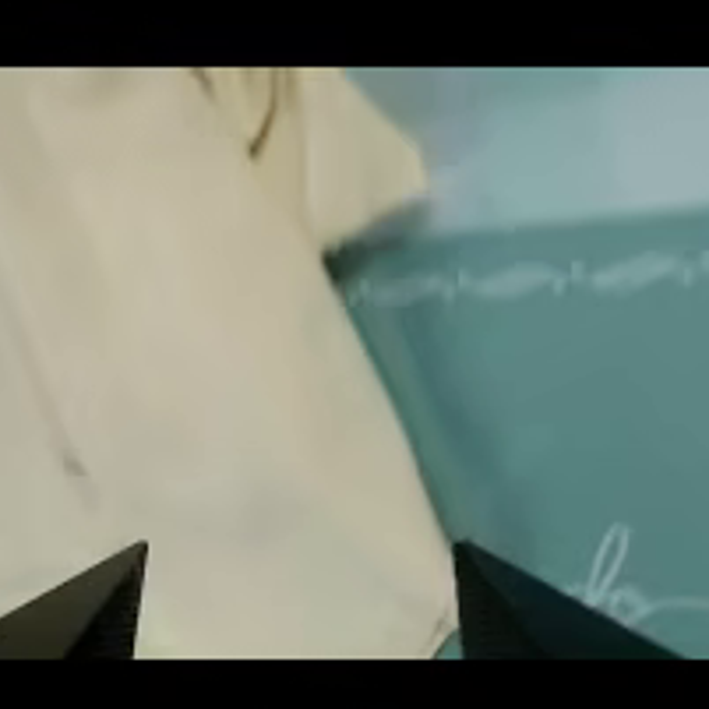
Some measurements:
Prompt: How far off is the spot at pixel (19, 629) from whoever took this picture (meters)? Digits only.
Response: 0.134

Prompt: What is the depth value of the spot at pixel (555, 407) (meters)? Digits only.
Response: 0.271

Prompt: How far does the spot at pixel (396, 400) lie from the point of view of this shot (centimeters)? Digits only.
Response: 29.6

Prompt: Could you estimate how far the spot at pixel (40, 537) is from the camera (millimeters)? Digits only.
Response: 380

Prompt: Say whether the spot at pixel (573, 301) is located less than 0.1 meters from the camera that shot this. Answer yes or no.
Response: No.

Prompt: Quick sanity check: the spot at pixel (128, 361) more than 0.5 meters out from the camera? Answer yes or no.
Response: No.

